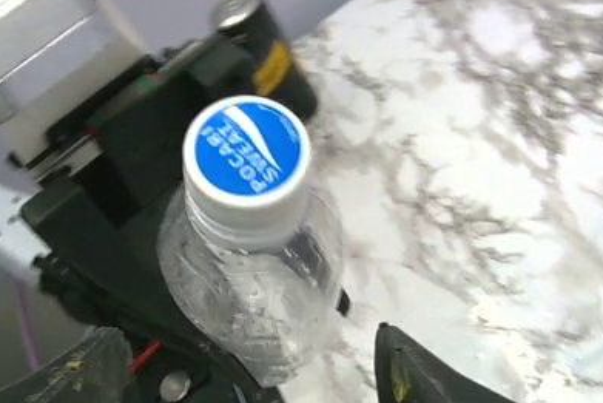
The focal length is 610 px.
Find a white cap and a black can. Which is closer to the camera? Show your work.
White cap: at (245, 145), depth ≈ 14.1 cm
Black can: at (242, 17), depth ≈ 54.2 cm
Compare the depths: 14.1 < 54.2
Closer to the camera: white cap
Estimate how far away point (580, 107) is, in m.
0.500
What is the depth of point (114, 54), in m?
0.208
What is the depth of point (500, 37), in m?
0.581
